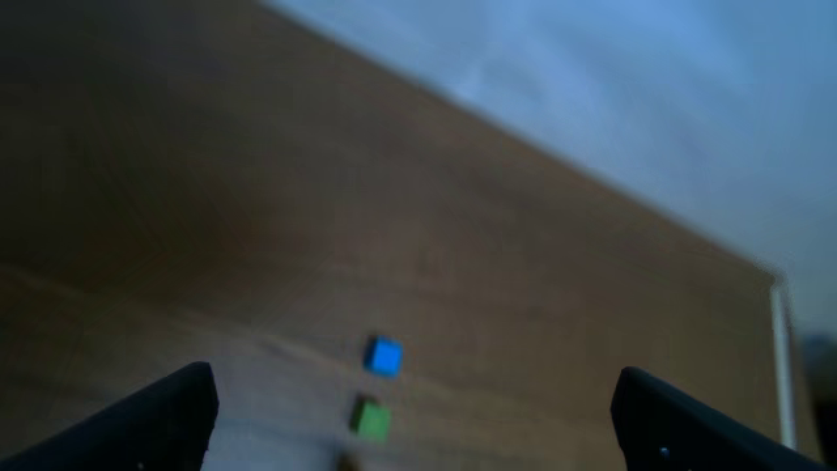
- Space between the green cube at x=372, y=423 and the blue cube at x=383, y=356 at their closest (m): 0.027
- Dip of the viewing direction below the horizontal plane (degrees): 55
